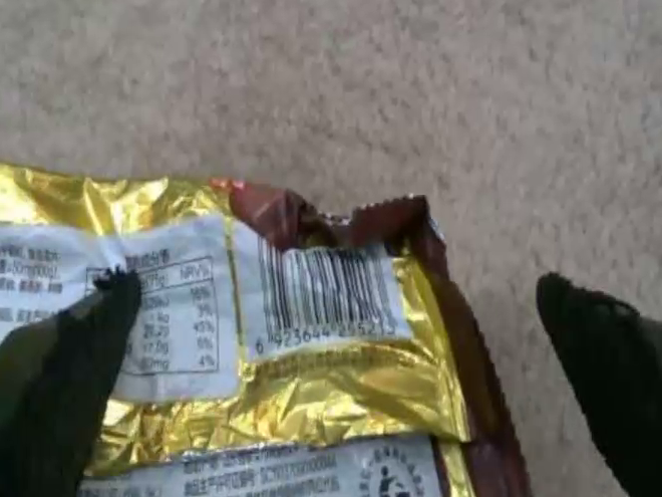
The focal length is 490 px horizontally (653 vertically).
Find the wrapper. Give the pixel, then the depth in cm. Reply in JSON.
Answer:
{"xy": [222, 373], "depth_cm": 12.1}

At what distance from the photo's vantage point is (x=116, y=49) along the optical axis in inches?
6.47

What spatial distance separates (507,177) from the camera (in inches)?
6.76

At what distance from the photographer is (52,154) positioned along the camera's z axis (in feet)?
0.491

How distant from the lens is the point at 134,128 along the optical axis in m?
0.157

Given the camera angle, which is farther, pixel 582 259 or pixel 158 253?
pixel 582 259

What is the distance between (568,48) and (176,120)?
0.481 feet

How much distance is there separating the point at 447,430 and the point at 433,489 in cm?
1.1

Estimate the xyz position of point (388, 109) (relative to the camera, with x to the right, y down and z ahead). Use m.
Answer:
(0.020, -0.036, 0.173)

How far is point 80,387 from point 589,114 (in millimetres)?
180

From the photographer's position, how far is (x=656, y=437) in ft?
0.292

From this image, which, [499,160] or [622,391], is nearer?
[622,391]

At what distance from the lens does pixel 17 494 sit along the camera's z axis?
6.9 cm

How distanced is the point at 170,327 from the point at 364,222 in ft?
0.183

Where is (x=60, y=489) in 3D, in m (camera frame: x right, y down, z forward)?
(-0.048, 0.032, 0.082)

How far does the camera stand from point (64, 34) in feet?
0.536

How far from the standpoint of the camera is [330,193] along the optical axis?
0.523 ft

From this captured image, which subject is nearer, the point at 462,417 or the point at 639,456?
the point at 639,456
